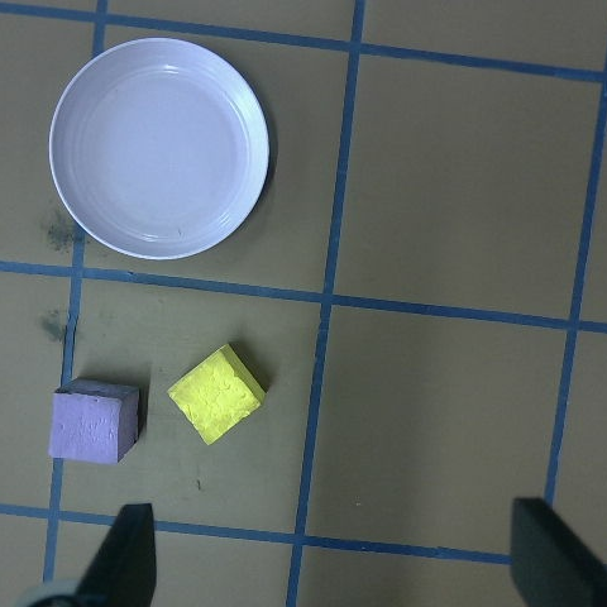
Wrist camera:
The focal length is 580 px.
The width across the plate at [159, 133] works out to 197 mm.
